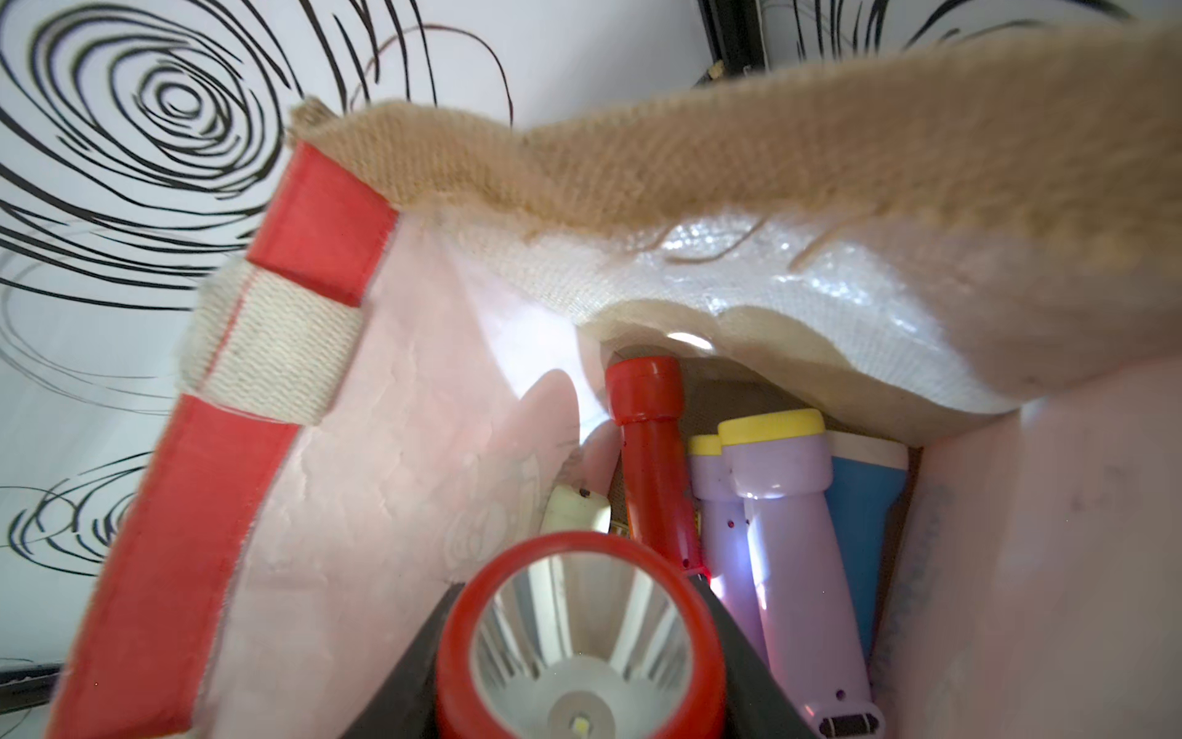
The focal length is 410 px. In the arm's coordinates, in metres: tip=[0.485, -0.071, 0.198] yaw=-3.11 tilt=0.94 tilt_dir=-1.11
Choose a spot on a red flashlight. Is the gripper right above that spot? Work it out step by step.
Red flashlight: pixel (646, 396)
Spot straight below the gripper: (581, 603)
Error right in the image ≈ -0.025 m, ignoring height (the point only appears right of the landing spot because of the viewpoint)
Error up in the image ≈ 0.082 m
Image right, in the arm's axes = (cos(yaw), sin(yaw)) = (cos(-3.11), sin(-3.11)) = (-1.000, -0.032)
Image up, in the arm's axes = (-sin(yaw), cos(yaw)) = (0.032, -1.000)
Move = error right × image right + error up × image up = -0.025 × (-1.000, -0.032) + 0.082 × (0.032, -1.000) = (0.028, -0.081) m
Target = tip + move = (0.485, -0.071) + (0.028, -0.081) = (0.513, -0.152) m
Distance to move = √(0.028² + (-0.081)²) = 0.086 m
Lined up (within 0.02 m)? 0.086 ≥ 0.02, so no
